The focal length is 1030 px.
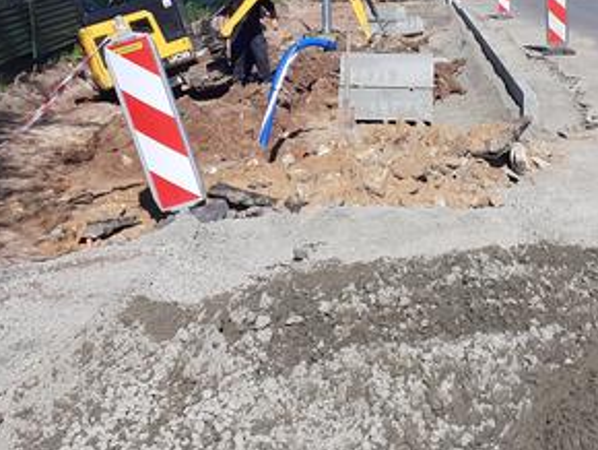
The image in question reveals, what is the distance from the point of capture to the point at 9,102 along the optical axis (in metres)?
13.9

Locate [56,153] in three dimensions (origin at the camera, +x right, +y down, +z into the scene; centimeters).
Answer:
(-250, -76, 1108)

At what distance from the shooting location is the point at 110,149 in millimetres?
10485

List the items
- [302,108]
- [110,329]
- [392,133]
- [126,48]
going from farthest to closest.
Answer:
[302,108] > [392,133] > [126,48] > [110,329]

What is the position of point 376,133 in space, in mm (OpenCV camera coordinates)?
(746, -885, 9868)

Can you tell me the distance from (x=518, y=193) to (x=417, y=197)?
2.42 feet

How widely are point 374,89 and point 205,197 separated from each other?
151 inches

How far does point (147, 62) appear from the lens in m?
6.79

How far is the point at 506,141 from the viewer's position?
8.42 metres

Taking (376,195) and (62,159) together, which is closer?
(376,195)

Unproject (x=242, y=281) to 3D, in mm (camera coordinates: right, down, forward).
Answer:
(-273, 276, 5216)

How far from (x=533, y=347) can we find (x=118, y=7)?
11028 millimetres

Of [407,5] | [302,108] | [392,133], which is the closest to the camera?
[392,133]

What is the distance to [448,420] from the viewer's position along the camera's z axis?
388 centimetres

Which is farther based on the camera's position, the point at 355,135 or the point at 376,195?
the point at 355,135

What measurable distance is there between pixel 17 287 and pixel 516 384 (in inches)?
109

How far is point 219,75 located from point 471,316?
34.2 ft

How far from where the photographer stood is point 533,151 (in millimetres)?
8394

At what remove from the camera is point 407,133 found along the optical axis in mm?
9722

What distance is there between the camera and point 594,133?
377 inches

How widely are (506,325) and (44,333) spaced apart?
2089 mm

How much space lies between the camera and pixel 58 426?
160 inches

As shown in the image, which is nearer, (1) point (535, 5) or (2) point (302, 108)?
(2) point (302, 108)
